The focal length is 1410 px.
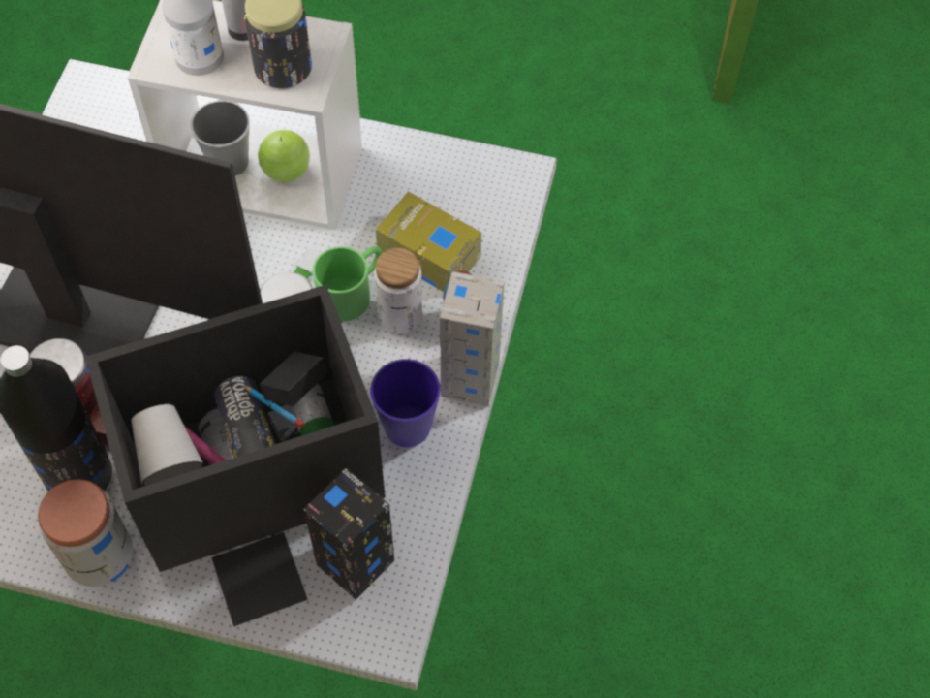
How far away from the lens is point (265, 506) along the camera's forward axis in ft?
5.66

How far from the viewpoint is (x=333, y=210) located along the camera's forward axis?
1992 mm

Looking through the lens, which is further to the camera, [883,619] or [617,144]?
[617,144]

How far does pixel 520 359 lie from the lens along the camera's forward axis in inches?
115.26

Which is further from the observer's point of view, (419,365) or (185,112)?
(185,112)

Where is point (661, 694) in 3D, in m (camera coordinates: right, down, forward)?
(0.359, 0.633, 2.583)

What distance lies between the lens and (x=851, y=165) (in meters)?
3.18

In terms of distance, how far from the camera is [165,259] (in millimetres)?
1759

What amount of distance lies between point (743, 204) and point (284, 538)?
1.68 metres

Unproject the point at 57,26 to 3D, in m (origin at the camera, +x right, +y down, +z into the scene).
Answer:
(-0.972, -0.768, 3.363)

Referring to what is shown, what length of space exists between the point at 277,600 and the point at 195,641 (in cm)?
93.8

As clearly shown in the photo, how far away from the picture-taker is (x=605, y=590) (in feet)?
8.79

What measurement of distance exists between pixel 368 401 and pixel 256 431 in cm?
16.1

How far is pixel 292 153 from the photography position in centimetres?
200.9

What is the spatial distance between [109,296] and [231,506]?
0.44 meters

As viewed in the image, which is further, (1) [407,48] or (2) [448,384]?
(1) [407,48]

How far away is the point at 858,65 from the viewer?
10.917 ft
